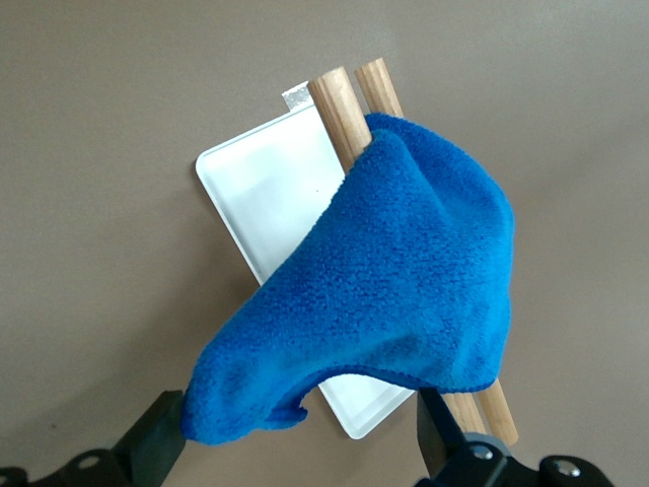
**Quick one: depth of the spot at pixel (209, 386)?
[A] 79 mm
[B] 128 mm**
[B]

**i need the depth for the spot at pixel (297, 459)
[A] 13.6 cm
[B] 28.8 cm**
[B]

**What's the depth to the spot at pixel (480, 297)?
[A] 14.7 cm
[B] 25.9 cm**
[A]

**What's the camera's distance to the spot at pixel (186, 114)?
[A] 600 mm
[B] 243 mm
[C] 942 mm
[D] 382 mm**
[B]

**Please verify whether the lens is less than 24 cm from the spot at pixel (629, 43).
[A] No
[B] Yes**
[A]

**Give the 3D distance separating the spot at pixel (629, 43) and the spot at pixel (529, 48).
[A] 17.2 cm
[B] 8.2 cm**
[A]

